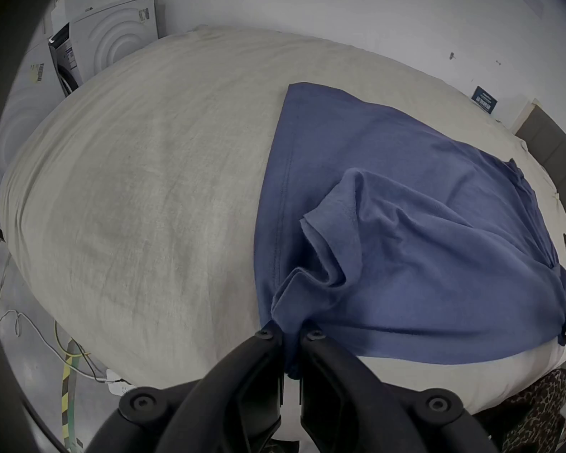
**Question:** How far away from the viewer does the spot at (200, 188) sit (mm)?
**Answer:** 151 mm or so.

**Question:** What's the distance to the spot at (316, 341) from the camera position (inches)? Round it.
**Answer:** I'd say 3 in.

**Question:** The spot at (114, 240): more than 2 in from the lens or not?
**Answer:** yes

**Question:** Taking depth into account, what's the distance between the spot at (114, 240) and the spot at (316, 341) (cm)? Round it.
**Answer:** About 16 cm, straight-line.

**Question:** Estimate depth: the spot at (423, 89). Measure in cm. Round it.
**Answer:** Roughly 39 cm.

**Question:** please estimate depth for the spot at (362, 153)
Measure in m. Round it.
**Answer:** It's about 0.19 m away.

